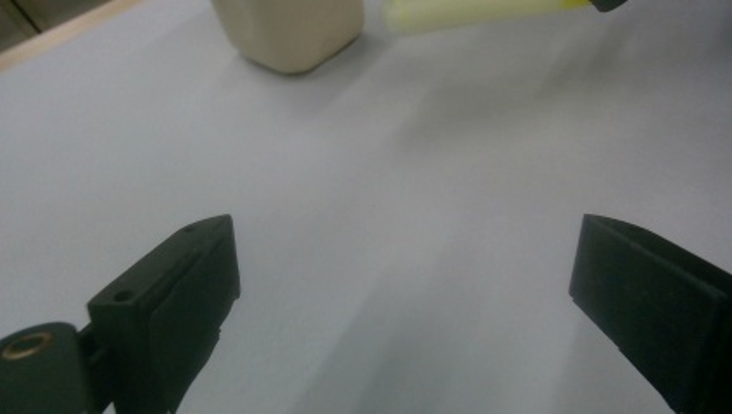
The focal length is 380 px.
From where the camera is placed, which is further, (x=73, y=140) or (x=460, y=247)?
(x=73, y=140)

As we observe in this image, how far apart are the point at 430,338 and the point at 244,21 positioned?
21.0 cm

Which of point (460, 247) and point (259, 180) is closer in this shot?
point (460, 247)

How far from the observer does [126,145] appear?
229 mm

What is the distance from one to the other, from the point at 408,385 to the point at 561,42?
237 mm

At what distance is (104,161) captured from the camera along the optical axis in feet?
0.731

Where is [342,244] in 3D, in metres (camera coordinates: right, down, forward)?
(-0.011, 0.017, 0.172)

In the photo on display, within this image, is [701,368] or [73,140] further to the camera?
[73,140]

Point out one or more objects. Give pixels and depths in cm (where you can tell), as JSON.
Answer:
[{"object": "highlighter", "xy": [479, 11]}, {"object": "cup", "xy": [289, 30], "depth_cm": 22.2}]

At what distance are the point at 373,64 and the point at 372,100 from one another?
38mm

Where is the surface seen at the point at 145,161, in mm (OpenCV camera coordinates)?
(-130, -27, 219)

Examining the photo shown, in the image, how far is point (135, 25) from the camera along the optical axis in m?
0.327

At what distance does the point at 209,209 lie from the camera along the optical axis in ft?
0.631

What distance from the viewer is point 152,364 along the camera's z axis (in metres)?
0.061

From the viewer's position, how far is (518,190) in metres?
0.179

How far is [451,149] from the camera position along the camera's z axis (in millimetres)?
200

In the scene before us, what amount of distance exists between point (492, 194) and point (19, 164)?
0.279 metres

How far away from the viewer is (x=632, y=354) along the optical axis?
7.4 centimetres
